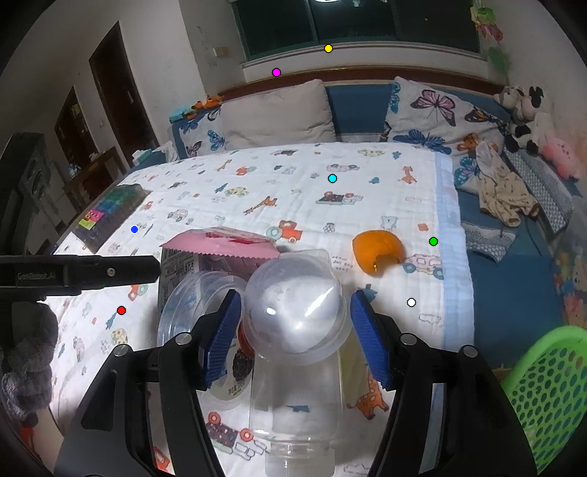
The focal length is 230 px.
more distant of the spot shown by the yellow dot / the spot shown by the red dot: the spot shown by the yellow dot
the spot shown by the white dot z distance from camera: 16.6 cm
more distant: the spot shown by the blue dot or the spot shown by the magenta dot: the spot shown by the magenta dot
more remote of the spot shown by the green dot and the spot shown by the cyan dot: the spot shown by the cyan dot
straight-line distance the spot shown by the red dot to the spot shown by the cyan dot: 35.7 cm
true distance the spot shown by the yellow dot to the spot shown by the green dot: 181.3 cm
